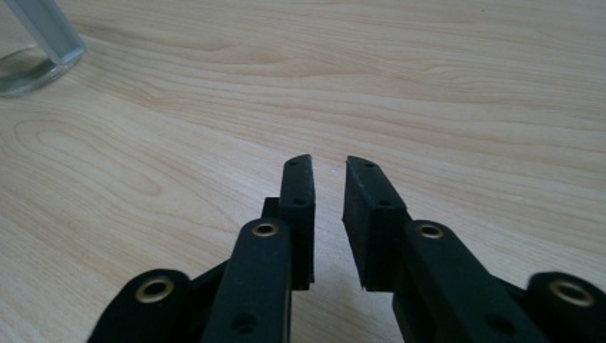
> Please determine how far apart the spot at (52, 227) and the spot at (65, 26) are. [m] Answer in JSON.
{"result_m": 0.133}
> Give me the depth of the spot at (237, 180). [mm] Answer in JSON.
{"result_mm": 160}
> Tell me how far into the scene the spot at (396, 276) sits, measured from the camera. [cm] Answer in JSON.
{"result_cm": 7.5}
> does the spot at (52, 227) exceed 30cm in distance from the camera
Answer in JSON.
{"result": false}
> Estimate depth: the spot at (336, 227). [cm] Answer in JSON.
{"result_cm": 14.0}
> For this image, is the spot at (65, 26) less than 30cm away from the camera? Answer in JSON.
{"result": true}
